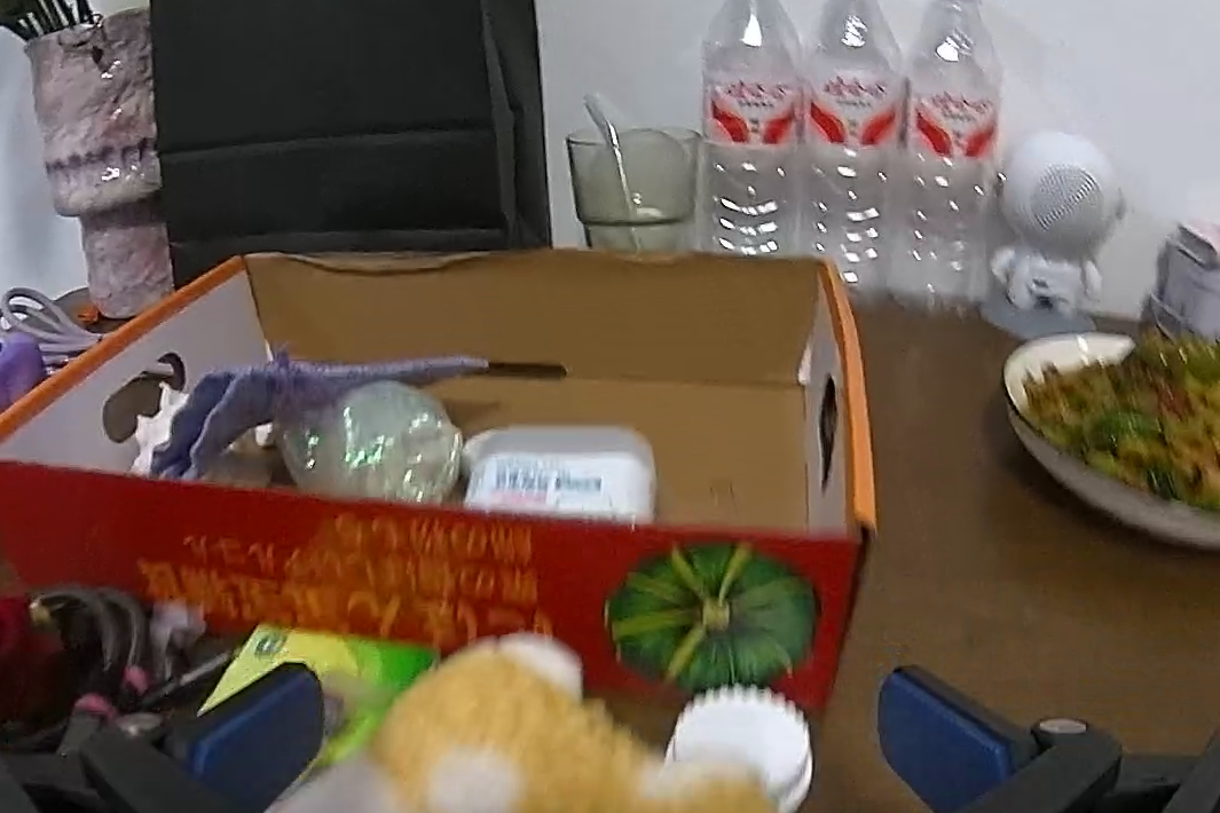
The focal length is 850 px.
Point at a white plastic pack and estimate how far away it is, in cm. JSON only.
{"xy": [561, 476], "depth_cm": 28.4}
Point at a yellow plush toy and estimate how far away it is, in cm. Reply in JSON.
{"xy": [590, 803], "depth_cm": 16.2}
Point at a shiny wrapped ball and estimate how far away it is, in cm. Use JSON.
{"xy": [372, 442], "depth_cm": 31.0}
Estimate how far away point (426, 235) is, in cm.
50.6
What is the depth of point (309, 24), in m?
0.454
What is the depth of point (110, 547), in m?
0.268
